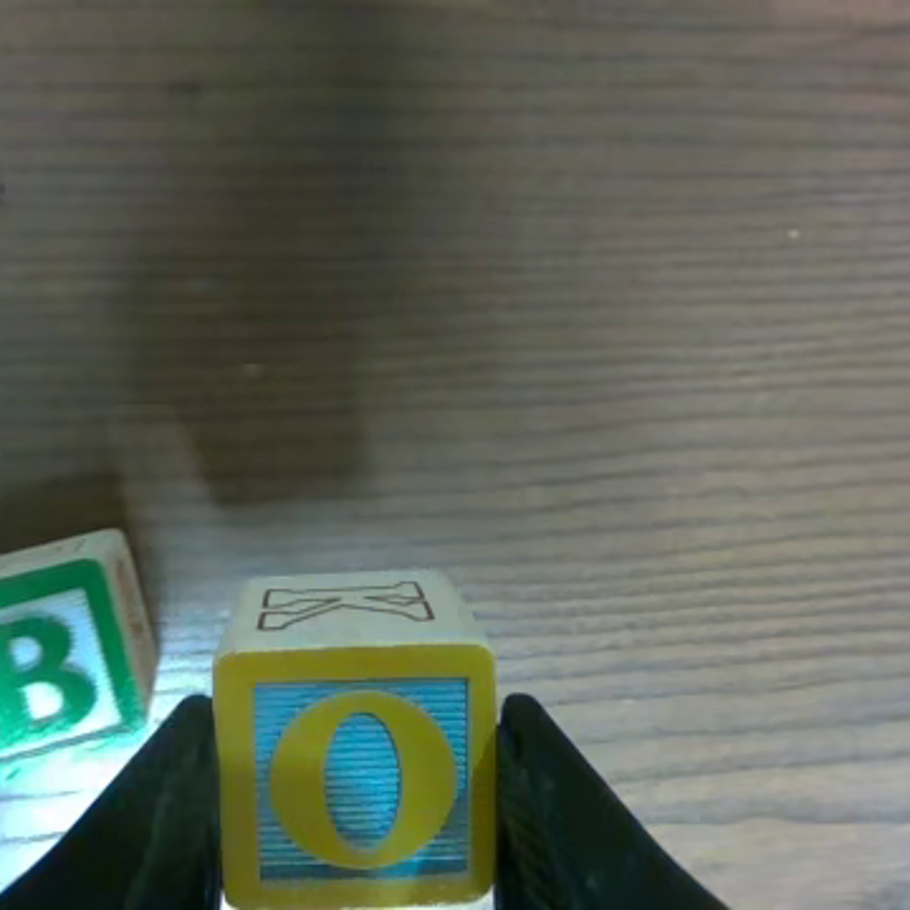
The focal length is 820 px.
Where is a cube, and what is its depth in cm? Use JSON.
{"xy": [29, 628], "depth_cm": 12.0}
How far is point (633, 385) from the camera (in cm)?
16.6
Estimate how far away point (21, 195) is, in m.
0.145
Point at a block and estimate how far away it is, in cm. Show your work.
Pixel: (355, 655)
Edges: (218, 739), (494, 739)
Size in pixels = 494 - 218 = 276 px
Real size: about 2.7 cm
Depth = focal length * real size / size in pixels = 820 * 2.7 / 276 = 8.0 cm
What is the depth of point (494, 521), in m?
0.163
